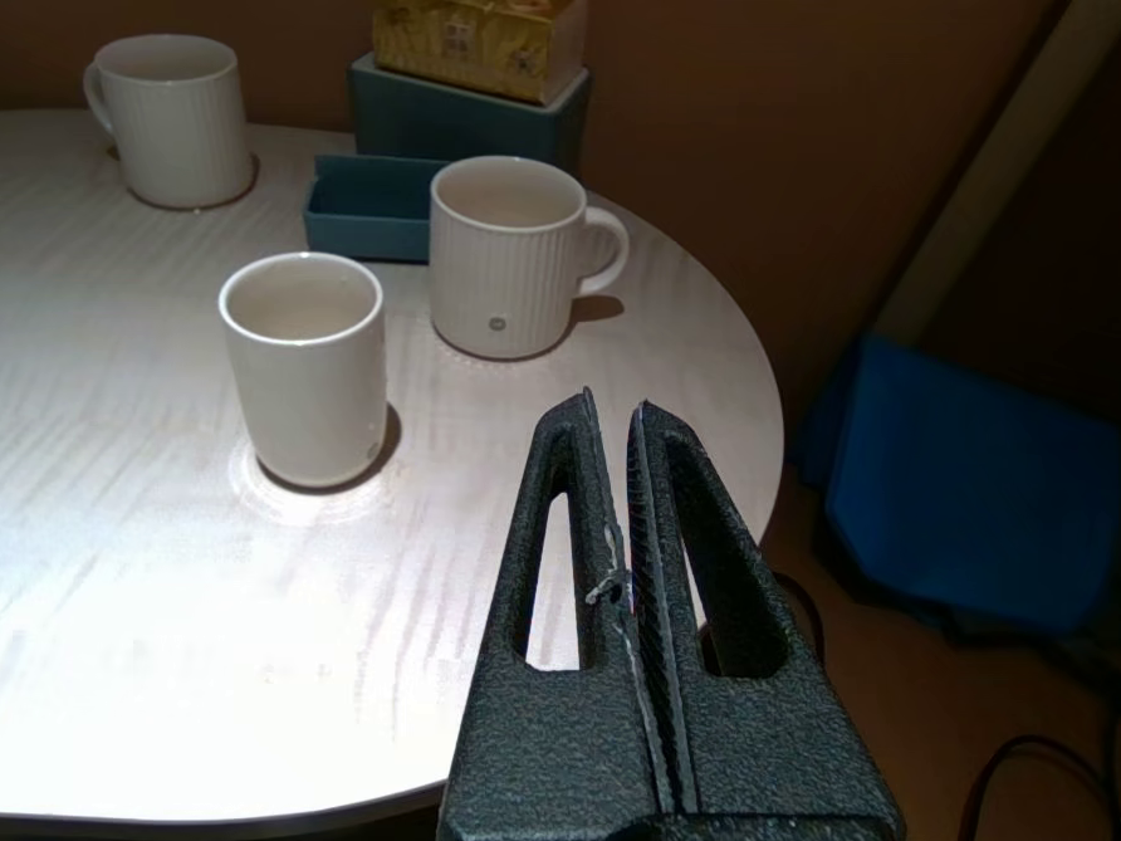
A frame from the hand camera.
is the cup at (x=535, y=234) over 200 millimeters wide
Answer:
Nope
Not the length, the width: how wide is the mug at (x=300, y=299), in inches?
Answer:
Approximately 2.6 inches
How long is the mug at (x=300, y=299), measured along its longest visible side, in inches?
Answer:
Approximately 4.5 inches
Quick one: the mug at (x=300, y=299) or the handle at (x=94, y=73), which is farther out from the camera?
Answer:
The handle
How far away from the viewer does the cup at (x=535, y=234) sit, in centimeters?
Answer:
Approximately 43.6 centimeters
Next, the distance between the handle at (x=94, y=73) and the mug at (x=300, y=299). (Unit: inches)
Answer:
Approximately 13.2 inches
